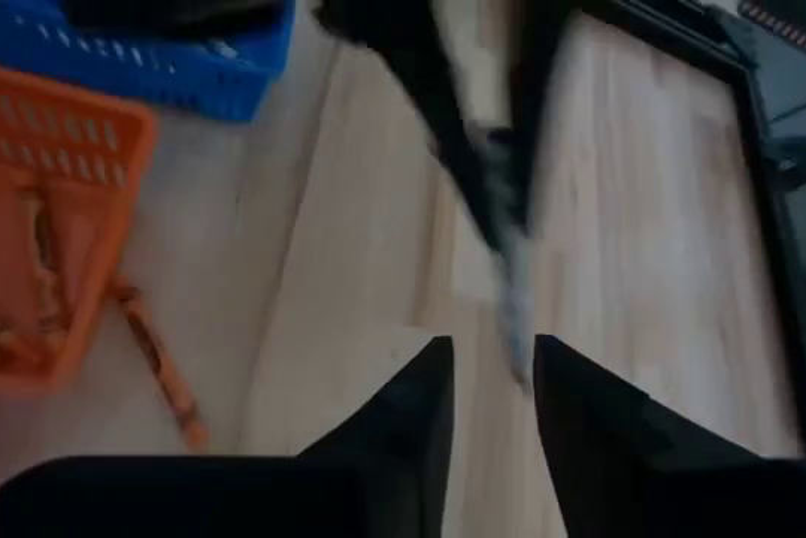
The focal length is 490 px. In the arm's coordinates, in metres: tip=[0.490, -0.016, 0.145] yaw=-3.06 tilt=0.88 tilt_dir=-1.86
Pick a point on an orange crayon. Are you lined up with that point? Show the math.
Orange crayon: at (155, 366)
Spot straight below the gripper: (341, 430)
Gap right in the image ≈ -0.084 m
Gap up in the image ≈ 0.020 m
Image right, in the arm's axes = (cos(yaw), sin(yaw)) = (cos(-3.06), sin(-3.06)) = (-0.997, -0.082)
Image up, in the arm's axes = (-sin(yaw), cos(yaw)) = (0.082, -0.997)
Move = gap right * image right + gap up * image up = -0.084 * (-0.997, -0.082) + 0.020 * (0.082, -0.997) = (0.085, -0.013) m
Goal = tip + move = (0.490, -0.016) + (0.085, -0.013) = (0.575, -0.029) m
Distance to move = sqrt(0.085^2 + (-0.013)^2) = 0.086 m
Lined up (within 0.02 m)? 0.086 >= 0.02, so no
